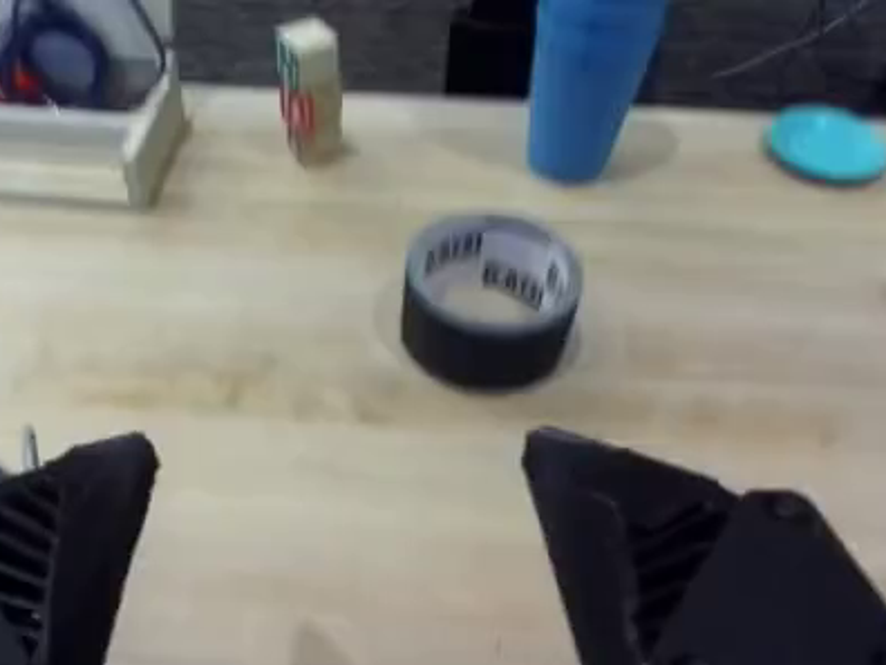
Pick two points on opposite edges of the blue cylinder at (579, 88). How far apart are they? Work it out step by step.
Physical size ≈ 6.4 cm
Edge pixels: (531, 84), (635, 93)
Apparent size = √((635 − 531)² + (93 − 84)²) = 104 px
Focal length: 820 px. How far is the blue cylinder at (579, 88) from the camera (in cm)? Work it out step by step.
Distance = focal length × physical size / apparent size = 820 × 6.4 / 104 = 50.5 cm
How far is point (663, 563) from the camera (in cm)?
13.6
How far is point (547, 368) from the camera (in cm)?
44.0
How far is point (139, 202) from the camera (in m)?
0.533
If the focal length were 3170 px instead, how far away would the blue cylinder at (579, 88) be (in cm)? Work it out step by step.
Distance = focal length × physical size / apparent size = 3170 × 6.4 / 104 = 195.1 cm
